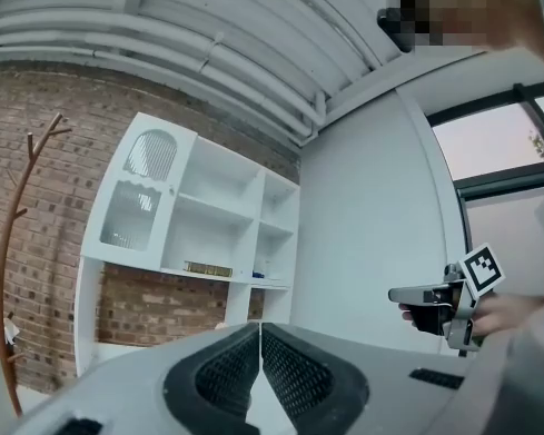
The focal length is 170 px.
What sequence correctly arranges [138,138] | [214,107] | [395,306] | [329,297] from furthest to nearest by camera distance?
[214,107]
[329,297]
[395,306]
[138,138]

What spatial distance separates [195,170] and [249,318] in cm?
102.7

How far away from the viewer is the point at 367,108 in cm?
131.8

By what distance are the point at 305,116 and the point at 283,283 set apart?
1.49 metres

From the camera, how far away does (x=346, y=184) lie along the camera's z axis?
1.28 m

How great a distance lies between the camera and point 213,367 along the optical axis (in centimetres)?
5.4

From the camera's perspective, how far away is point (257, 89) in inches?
46.80

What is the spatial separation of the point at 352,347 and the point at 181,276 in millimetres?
974

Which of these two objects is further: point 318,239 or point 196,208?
point 318,239

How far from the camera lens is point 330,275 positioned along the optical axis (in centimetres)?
112.0

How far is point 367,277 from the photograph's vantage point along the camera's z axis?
928mm

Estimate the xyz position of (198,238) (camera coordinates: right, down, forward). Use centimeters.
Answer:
(-40.8, 11.2, 87.6)

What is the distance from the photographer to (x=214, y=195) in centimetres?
99.3

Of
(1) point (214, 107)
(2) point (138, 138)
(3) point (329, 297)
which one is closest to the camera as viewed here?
(2) point (138, 138)

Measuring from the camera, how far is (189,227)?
85.9cm

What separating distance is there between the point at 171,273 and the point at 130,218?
0.858 ft

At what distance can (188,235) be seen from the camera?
84.4cm

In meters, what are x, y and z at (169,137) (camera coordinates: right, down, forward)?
(-0.447, -0.374, 0.654)

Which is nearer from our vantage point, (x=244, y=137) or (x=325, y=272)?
(x=325, y=272)

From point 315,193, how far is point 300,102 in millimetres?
738

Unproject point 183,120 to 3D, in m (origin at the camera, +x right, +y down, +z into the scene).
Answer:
(-0.618, -0.716, 1.052)

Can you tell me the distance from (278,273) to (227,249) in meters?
0.35

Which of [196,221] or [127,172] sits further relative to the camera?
[196,221]
